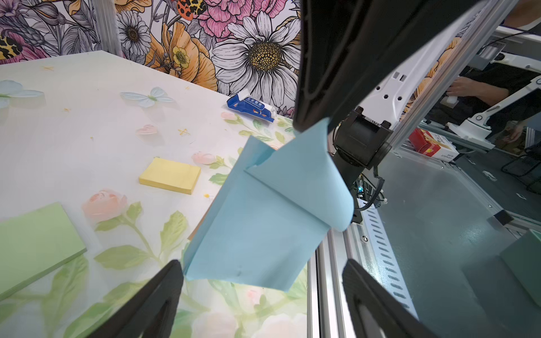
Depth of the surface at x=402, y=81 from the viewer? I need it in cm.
28.7 cm or so.
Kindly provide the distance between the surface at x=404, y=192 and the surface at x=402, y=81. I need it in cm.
They're about 30.4 cm apart.
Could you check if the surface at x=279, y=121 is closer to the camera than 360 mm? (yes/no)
No
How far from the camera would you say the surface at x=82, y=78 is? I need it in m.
Somewhere near 0.462 m.
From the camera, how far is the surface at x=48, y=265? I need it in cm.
Looks like 18.7 cm.
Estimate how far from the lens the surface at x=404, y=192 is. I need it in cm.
The depth is 47.9 cm.
